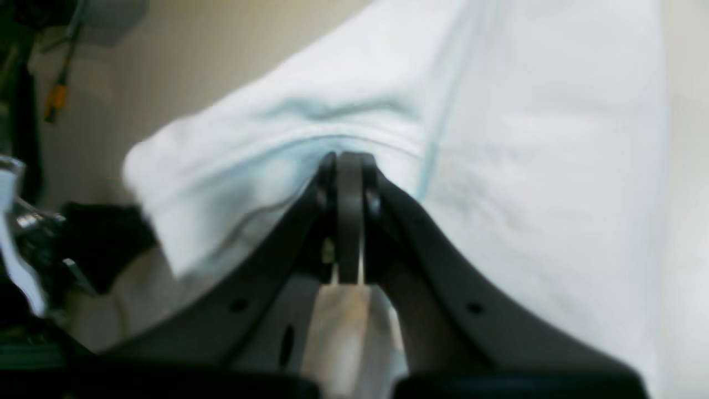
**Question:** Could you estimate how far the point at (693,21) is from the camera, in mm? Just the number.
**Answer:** 176

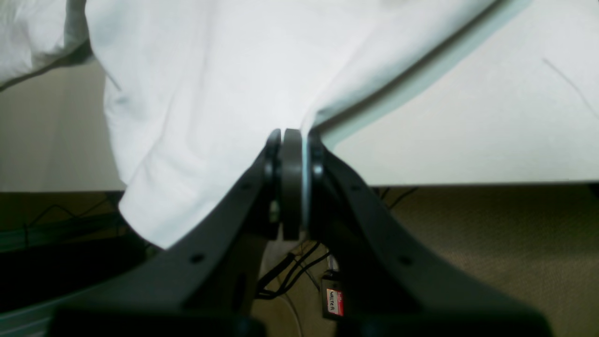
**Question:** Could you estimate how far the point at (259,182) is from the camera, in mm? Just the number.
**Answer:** 85

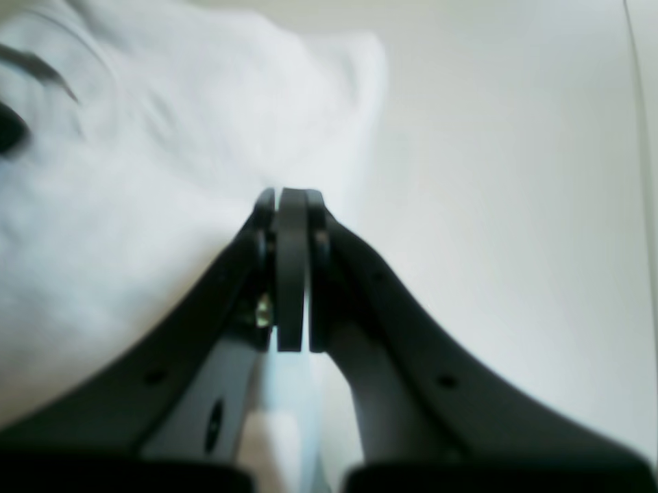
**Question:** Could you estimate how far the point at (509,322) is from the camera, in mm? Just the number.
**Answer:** 215

